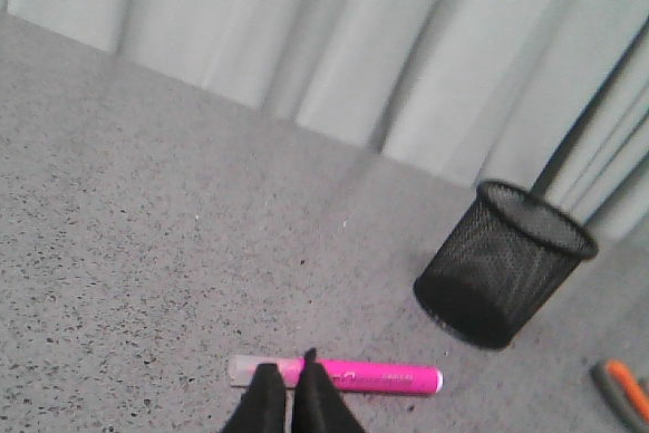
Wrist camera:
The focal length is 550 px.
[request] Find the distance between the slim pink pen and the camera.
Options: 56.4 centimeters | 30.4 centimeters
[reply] 30.4 centimeters
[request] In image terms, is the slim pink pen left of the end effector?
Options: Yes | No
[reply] No
